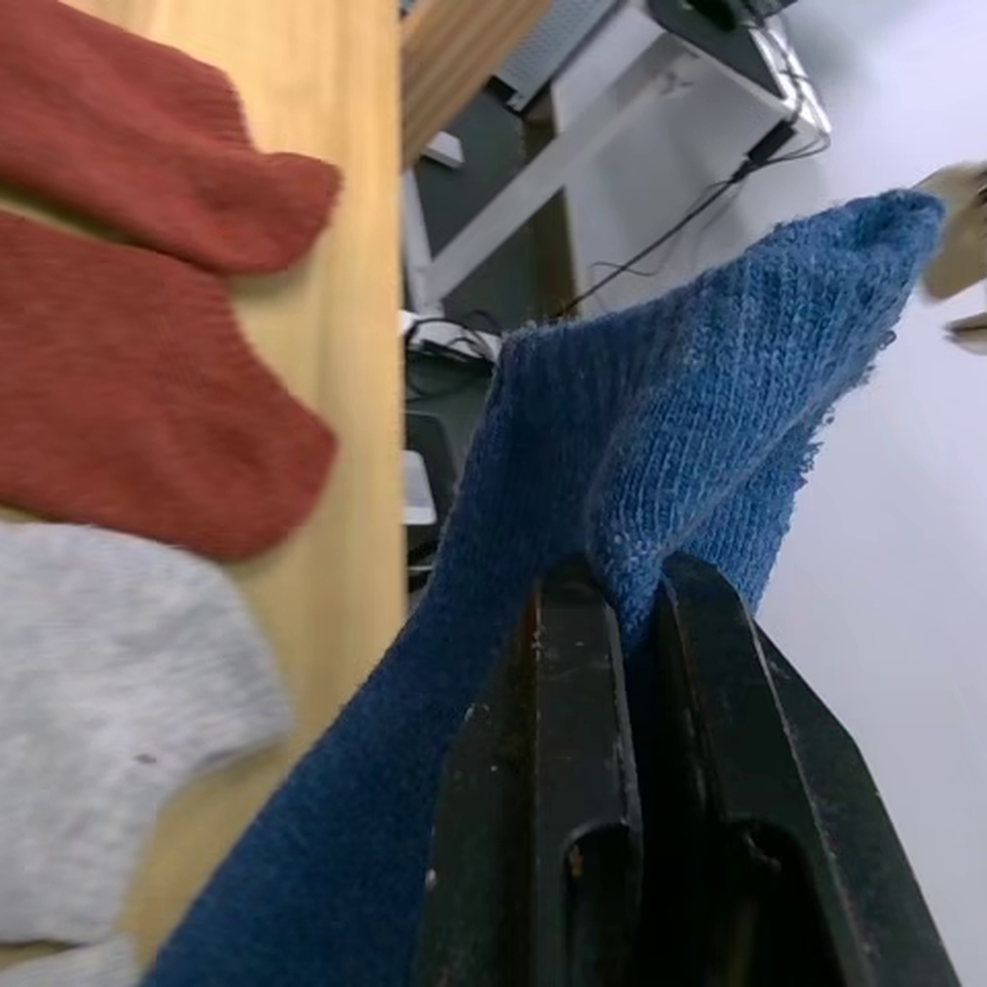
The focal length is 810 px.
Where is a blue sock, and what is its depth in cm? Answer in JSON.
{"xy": [648, 430], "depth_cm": 8.8}
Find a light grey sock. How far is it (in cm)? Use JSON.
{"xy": [83, 669], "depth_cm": 19.1}
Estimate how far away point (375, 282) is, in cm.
30.3
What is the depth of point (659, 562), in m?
0.09
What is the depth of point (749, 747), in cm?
6.4
